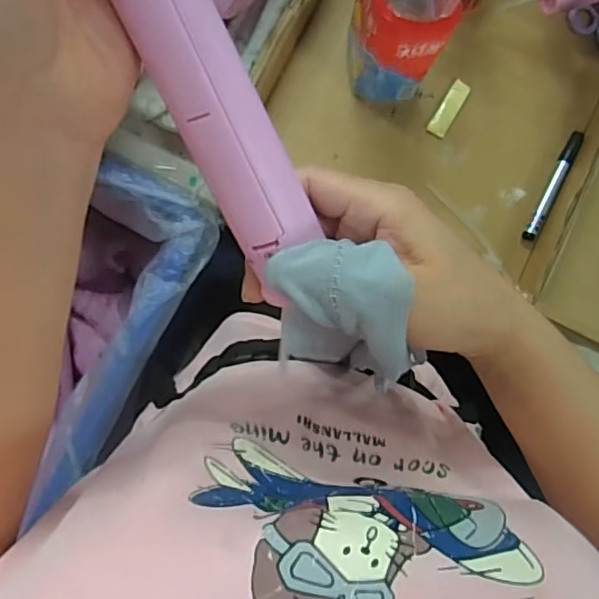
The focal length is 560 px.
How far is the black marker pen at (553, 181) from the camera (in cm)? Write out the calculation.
Edges: (579, 131), (527, 241)
Actual size across the view ≈ 13.8 cm
Size in pixels = √((579 − 527)² + (241 − 131)²) = 122 px
Distance = focal length × actual size ÷ size in pixels = 560 × 13.8 ÷ 122 = 63.3 cm
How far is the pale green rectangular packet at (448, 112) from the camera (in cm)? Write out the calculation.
Edges: (464, 82), (432, 135)
Actual size across the view ≈ 6.8 cm
Size in pixels = √((464 − 432)² + (135 − 82)²) = 62 px
Distance = focal length × actual size ÷ size in pixels = 560 × 6.8 ÷ 62 = 61.4 cm
